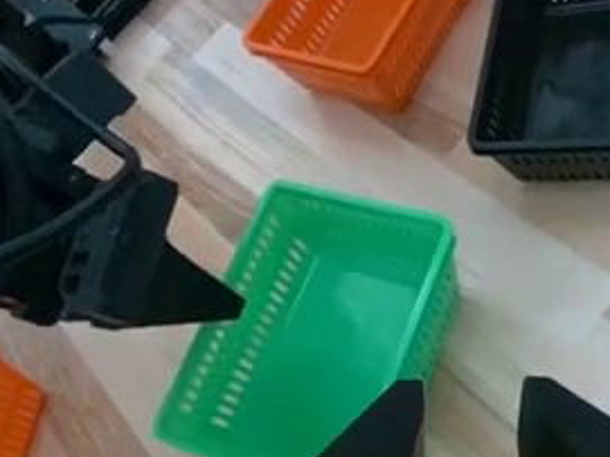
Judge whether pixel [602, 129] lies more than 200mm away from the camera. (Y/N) Y
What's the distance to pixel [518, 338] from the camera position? approx. 390mm
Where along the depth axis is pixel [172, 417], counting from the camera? approx. 393mm
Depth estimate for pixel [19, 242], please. approx. 265mm
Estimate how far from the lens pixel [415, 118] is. approx. 505mm
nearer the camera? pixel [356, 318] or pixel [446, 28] pixel [356, 318]
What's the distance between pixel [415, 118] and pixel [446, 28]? approx. 69mm
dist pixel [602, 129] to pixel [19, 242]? approx. 322mm
